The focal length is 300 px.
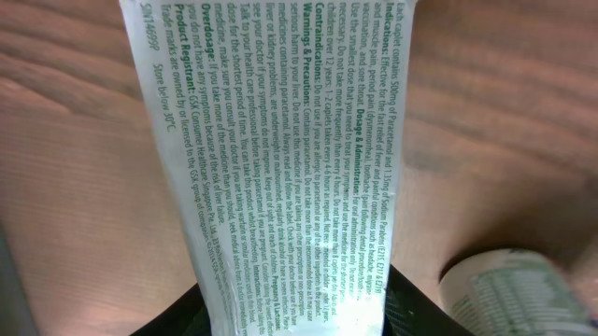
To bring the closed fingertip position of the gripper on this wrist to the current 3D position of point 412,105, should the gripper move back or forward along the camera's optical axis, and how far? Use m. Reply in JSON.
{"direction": "forward", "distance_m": 0.027}

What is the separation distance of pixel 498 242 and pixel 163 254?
20.0cm

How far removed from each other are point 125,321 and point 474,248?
27.9 cm

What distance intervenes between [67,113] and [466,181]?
0.192m

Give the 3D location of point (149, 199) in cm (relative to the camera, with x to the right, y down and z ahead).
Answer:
(-8.6, 1.7, 17.1)

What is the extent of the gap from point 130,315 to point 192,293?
0.239m

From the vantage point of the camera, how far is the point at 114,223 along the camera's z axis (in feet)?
0.613

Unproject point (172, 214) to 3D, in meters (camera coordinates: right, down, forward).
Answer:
(-0.075, 0.026, 0.176)

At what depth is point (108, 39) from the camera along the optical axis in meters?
0.121

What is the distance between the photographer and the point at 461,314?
0.501 feet

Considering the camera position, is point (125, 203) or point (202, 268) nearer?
point (202, 268)

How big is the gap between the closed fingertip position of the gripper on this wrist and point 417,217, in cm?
8.7

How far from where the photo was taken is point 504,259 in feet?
0.513

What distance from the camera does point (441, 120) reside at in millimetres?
125

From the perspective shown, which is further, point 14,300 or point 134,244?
point 14,300

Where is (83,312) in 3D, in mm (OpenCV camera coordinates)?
(-189, 124, 260)

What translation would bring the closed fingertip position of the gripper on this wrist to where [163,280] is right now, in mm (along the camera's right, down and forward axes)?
(-99, 47, 122)

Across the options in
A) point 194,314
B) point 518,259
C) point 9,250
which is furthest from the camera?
point 9,250

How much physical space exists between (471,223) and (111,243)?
0.715 feet

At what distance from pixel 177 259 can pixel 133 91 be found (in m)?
0.116

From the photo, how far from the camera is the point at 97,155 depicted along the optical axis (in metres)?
0.156

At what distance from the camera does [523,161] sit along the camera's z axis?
131 millimetres

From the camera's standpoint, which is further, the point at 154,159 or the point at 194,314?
the point at 154,159

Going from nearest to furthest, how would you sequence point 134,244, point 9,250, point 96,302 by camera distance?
point 134,244 < point 9,250 < point 96,302

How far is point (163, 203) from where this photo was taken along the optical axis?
0.171 m

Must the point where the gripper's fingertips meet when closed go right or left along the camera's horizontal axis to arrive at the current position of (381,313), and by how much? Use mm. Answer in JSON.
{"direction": "right", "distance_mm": 22}

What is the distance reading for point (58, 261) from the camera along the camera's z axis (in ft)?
0.718
